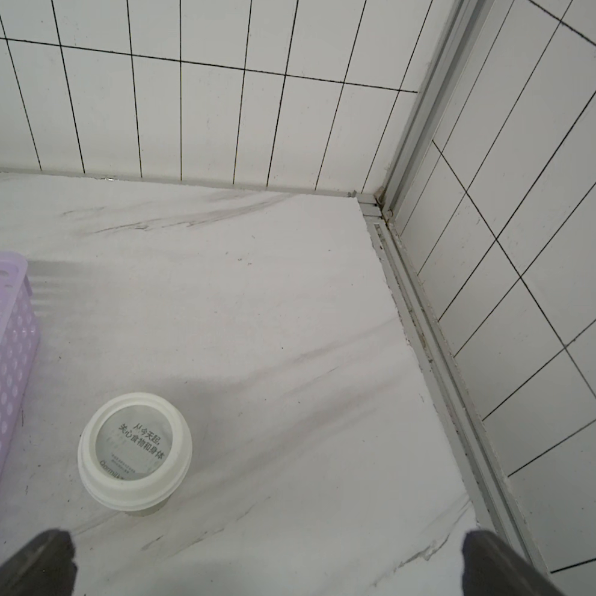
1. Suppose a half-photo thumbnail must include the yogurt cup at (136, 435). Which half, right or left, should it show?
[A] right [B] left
B
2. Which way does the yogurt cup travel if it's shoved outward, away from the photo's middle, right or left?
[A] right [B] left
B
